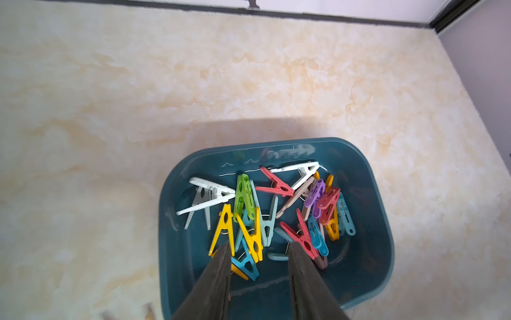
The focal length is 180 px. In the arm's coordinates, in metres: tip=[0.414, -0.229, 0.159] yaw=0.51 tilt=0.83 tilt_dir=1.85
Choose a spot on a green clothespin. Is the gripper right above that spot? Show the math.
Green clothespin: pixel (243, 198)
Spot straight below the gripper: (231, 237)
Offset right in the image ~ 0.013 m
Offset up in the image ~ 0.042 m
Image right, in the arm's axes = (cos(yaw), sin(yaw)) = (cos(0.51), sin(0.51)) = (0.873, 0.488)
Image up, in the arm's axes = (-sin(yaw), cos(yaw)) = (-0.488, 0.873)
Move = offset right * image right + offset up * image up = 0.013 * (0.873, 0.488) + 0.042 * (-0.488, 0.873) = (-0.009, 0.043) m
Target = tip + move = (0.414, -0.229) + (-0.009, 0.043) = (0.405, -0.186) m
Length of the move = sqrt((-0.009)**2 + 0.043**2) = 0.044 m
Lined up (within 0.02 m)? 0.044 >= 0.02, so no
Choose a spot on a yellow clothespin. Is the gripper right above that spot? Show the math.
Yellow clothespin: pixel (226, 215)
Spot straight below the gripper: (231, 237)
Offset right in the image ~ -0.007 m
Offset up in the image ~ 0.023 m
Image right, in the arm's axes = (cos(yaw), sin(yaw)) = (cos(0.51), sin(0.51)) = (0.873, 0.488)
Image up, in the arm's axes = (-sin(yaw), cos(yaw)) = (-0.488, 0.873)
Move = offset right * image right + offset up * image up = -0.007 * (0.873, 0.488) + 0.023 * (-0.488, 0.873) = (-0.017, 0.017) m
Target = tip + move = (0.414, -0.229) + (-0.017, 0.017) = (0.397, -0.212) m
Length of the move = sqrt((-0.017)**2 + 0.017**2) = 0.024 m
Lined up (within 0.02 m)? 0.024 >= 0.02, so no
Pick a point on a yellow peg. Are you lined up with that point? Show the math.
Yellow peg: pixel (332, 226)
Spot straight below the gripper: (231, 237)
Offset right in the image ~ 0.148 m
Offset up in the image ~ 0.010 m
Image right, in the arm's axes = (cos(yaw), sin(yaw)) = (cos(0.51), sin(0.51)) = (0.873, 0.488)
Image up, in the arm's axes = (-sin(yaw), cos(yaw)) = (-0.488, 0.873)
Move = offset right * image right + offset up * image up = 0.148 * (0.873, 0.488) + 0.010 * (-0.488, 0.873) = (0.124, 0.081) m
Target = tip + move = (0.414, -0.229) + (0.124, 0.081) = (0.538, -0.148) m
Length of the move = sqrt(0.124**2 + 0.081**2) = 0.148 m
Lined up (within 0.02 m)? 0.148 >= 0.02, so no
